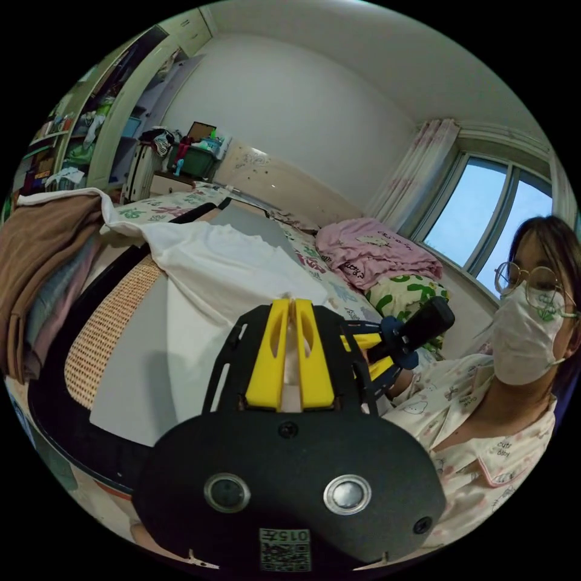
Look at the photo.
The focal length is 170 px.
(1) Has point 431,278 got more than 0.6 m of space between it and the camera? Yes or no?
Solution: yes
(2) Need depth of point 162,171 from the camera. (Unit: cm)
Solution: 165.8 cm
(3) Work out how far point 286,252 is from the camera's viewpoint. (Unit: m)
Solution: 1.115 m
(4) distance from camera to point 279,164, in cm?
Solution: 228.7 cm
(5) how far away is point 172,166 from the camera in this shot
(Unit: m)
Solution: 1.619 m
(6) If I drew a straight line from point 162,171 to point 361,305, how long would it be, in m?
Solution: 3.116 m
